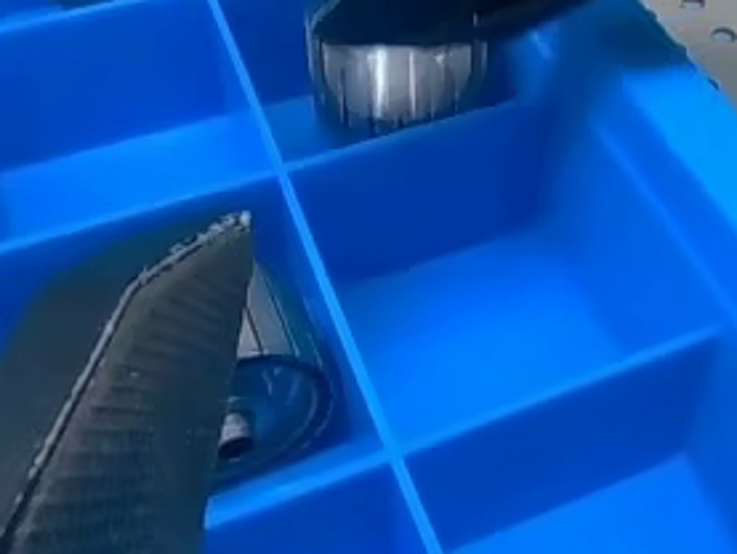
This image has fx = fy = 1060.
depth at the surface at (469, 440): 15 centimeters
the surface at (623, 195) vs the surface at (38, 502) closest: The surface at (38, 502)
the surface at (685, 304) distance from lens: 16 centimeters
